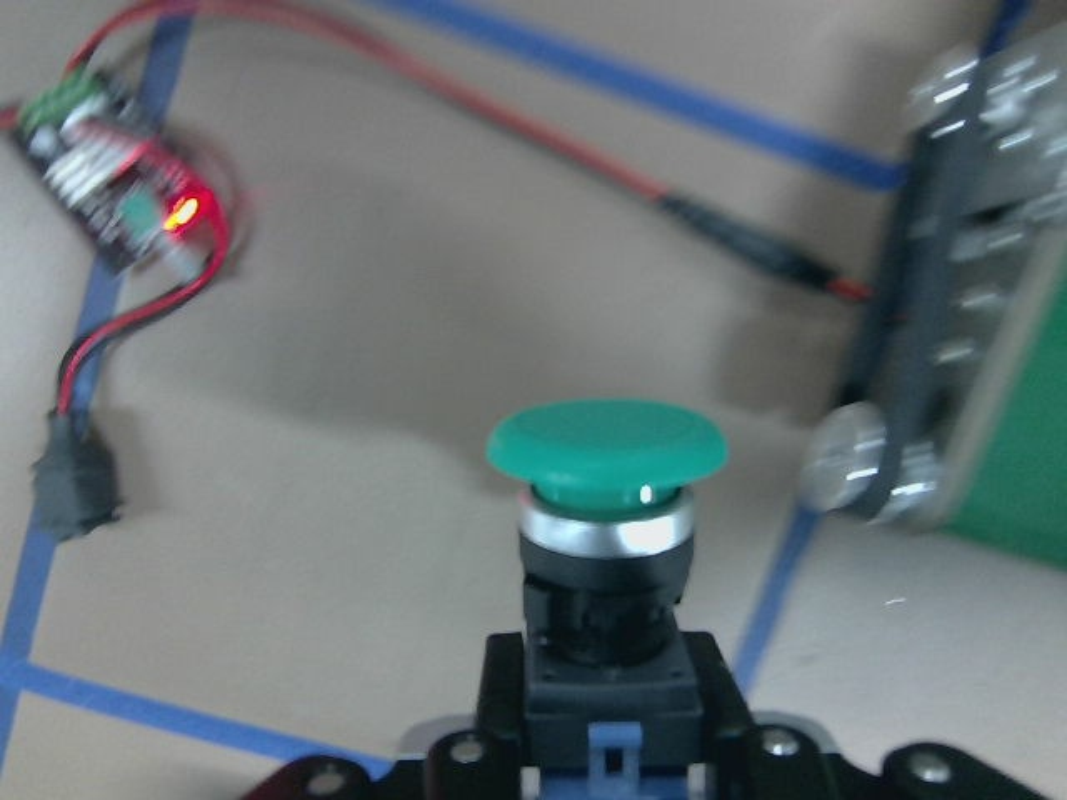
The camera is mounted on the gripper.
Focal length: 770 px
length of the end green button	1.6 in
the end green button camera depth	4.9 in
